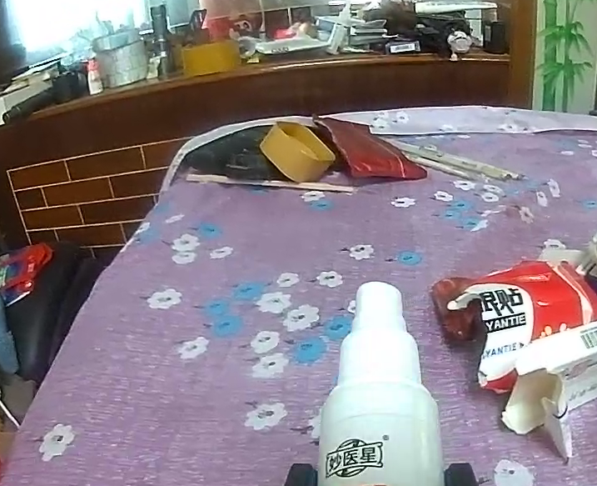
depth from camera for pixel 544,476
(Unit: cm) 18.8 cm
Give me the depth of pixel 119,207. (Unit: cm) 103.3 cm
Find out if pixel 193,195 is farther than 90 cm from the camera No
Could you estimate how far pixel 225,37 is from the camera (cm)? 94.1 cm
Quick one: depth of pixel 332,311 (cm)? 32.3 cm
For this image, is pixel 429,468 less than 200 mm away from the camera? Yes
